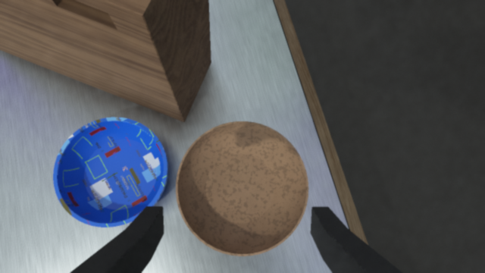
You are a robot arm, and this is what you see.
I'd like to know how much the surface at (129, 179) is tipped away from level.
roughly 0°
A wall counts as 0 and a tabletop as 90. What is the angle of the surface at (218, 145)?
roughly 46°
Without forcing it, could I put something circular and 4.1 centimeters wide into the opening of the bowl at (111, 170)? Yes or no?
yes
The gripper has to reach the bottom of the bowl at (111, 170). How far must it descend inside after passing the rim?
roughly 2.7 centimeters
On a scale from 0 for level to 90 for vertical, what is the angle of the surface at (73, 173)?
roughly 58°
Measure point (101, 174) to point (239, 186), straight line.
roughly 13.0 centimeters
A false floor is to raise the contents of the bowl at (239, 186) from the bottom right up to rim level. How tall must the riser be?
roughly 3.4 centimeters
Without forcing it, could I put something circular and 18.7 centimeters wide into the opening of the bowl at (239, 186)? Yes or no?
no
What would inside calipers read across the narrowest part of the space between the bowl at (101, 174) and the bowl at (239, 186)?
roughly 0.9 centimeters
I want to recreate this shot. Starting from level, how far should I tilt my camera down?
roughly 76°
